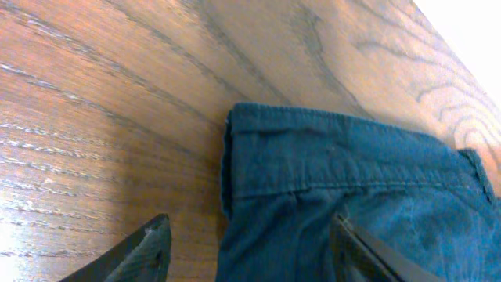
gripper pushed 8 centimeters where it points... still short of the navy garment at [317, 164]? no
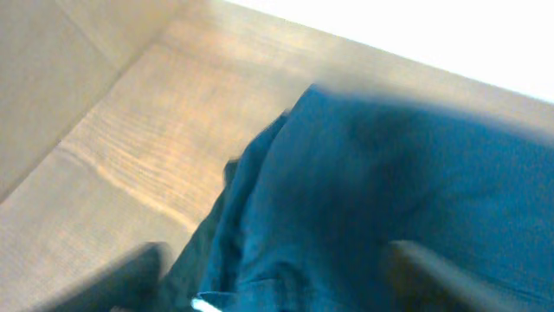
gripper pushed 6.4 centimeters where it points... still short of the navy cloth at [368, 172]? yes
